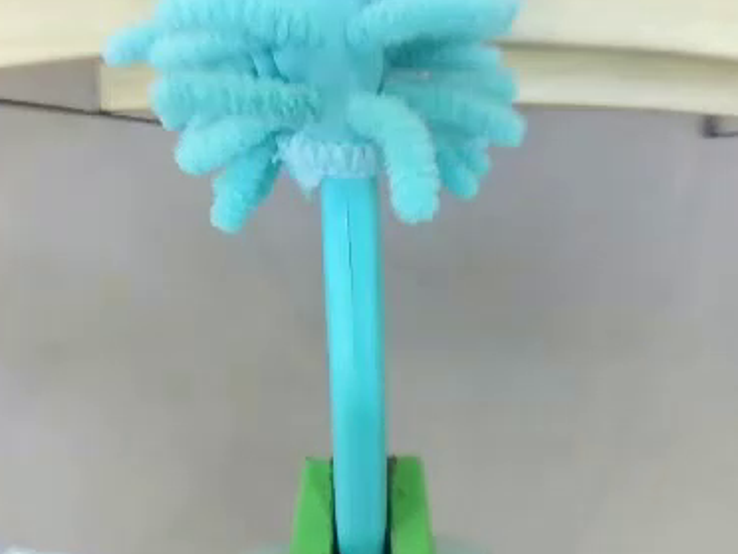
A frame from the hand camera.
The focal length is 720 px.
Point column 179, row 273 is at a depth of 568 millimeters.
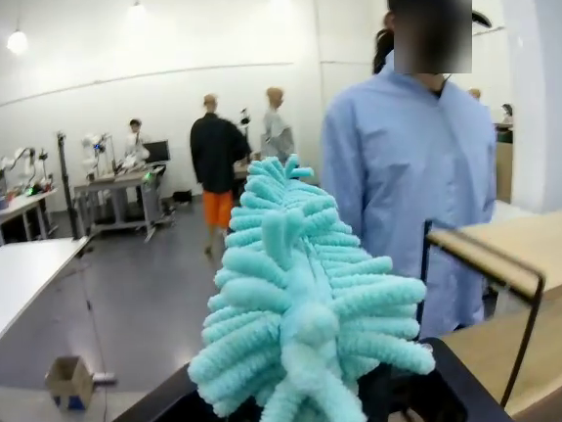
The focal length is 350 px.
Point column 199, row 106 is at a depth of 5700 millimeters.
